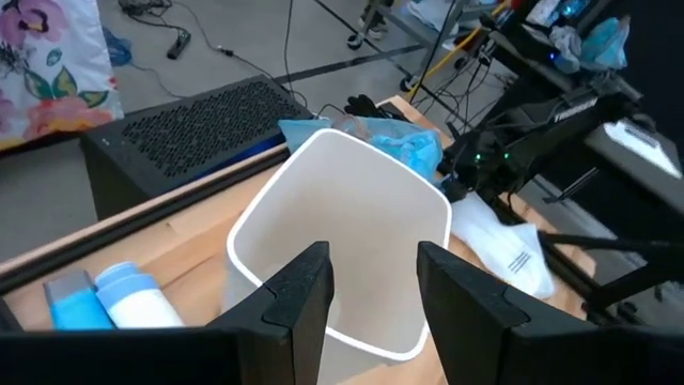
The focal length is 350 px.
Am I right that the point at 314,73 is closer to the camera than the point at 463,345, or not?

No

Is the point at 98,191 farther from the camera than the point at 165,240?

Yes

When you look at this photo, can you tell me which of the two, the point at 148,251 or the point at 348,31, is positioned farther away from the camera that took it?

The point at 348,31

the depth at the point at 307,80?

2309 millimeters

